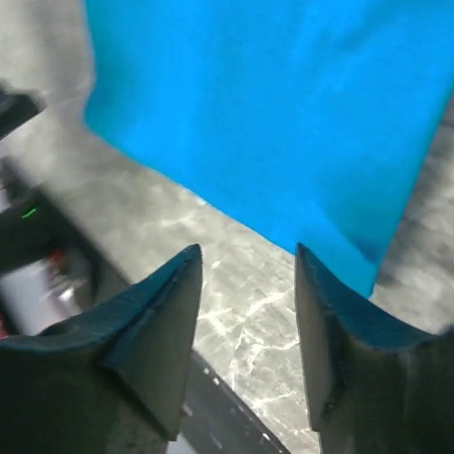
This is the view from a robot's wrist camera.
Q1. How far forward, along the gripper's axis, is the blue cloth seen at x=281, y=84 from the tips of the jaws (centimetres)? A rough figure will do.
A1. 6

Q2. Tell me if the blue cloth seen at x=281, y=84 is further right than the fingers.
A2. yep

